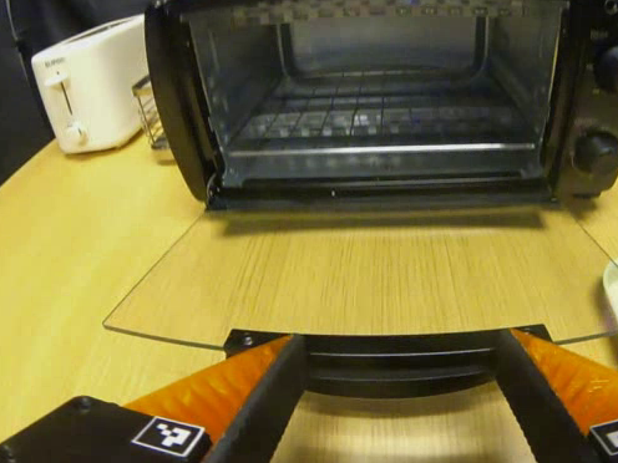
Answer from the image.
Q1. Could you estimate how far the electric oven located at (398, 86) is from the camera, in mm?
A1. 387 millimetres

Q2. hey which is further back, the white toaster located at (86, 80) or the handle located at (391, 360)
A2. the white toaster

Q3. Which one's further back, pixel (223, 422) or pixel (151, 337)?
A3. pixel (151, 337)

